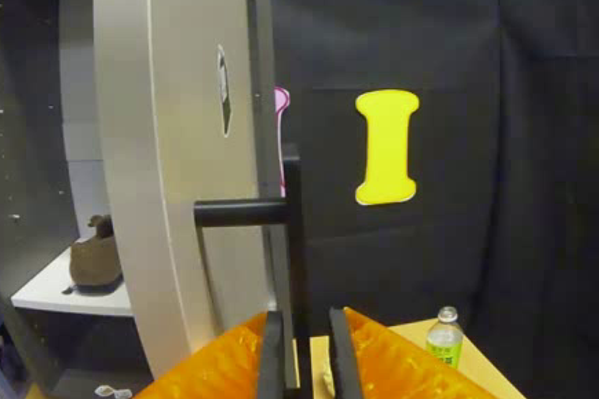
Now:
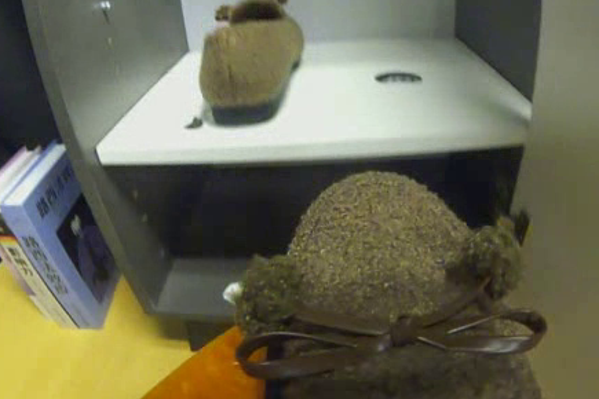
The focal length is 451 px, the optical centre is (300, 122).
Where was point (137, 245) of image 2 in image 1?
[39, 358]
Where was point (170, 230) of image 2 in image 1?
[61, 350]
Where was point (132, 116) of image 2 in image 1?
[38, 278]
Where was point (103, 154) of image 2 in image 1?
[15, 300]
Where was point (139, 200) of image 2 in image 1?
[39, 329]
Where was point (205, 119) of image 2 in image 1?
[74, 290]
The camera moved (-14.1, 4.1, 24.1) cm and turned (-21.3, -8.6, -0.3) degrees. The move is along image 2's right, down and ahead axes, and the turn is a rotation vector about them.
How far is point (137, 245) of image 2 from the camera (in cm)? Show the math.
Same point in image 1: (39, 358)
Lens distortion: too large to triangulate
Estimated depth ~ 37.8 cm
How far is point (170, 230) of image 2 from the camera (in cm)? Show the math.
Same point in image 1: (61, 350)
Lens distortion: too large to triangulate
Estimated depth ~ 45.4 cm
